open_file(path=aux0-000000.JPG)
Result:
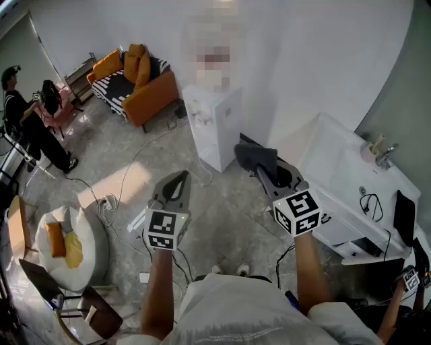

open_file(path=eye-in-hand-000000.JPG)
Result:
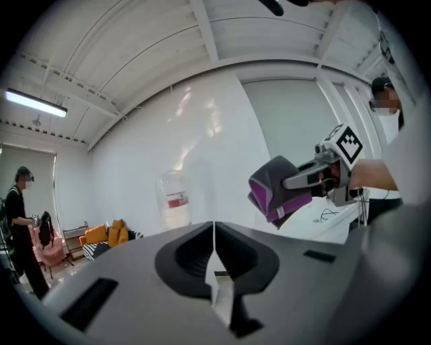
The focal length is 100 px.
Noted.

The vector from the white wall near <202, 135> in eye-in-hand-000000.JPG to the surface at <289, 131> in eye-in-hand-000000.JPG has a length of 1.08 metres.
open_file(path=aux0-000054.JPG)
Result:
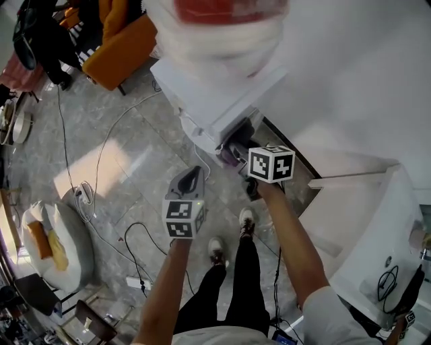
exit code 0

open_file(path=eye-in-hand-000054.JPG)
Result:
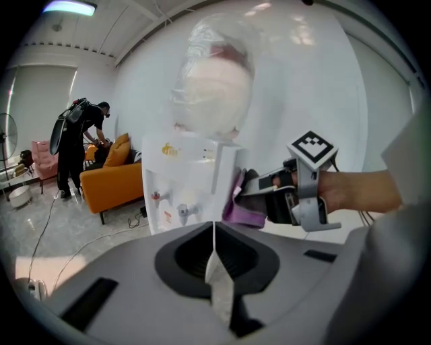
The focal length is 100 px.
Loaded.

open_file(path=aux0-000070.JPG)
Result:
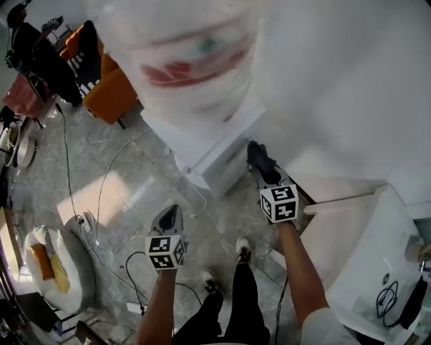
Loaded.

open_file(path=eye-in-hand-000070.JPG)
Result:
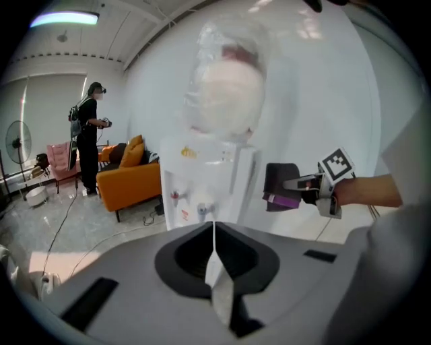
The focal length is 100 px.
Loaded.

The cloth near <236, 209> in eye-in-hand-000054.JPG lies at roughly 0.18 metres from the camera.
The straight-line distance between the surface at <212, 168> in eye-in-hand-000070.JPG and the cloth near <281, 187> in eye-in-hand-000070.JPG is 0.21 metres.
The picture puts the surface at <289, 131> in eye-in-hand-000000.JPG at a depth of 1.06 metres.
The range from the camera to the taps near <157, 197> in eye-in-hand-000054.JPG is 0.28 metres.
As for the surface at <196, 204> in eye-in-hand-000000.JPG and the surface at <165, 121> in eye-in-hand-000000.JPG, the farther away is the surface at <165, 121> in eye-in-hand-000000.JPG.
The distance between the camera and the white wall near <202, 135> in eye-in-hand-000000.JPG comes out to 1.15 metres.
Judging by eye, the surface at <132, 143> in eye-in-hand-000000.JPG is 1.41 metres from the camera.
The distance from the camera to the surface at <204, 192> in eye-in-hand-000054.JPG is 0.26 metres.
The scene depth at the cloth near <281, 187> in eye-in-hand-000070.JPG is 0.27 metres.
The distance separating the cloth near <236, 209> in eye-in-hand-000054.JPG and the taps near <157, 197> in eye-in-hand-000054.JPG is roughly 0.23 metres.
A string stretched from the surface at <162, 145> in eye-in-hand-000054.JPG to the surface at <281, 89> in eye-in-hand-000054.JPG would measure 0.69 metres.
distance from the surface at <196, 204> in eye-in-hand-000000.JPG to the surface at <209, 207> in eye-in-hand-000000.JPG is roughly 0.16 metres
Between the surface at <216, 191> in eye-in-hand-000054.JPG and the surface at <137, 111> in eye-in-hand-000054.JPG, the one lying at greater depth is the surface at <137, 111> in eye-in-hand-000054.JPG.
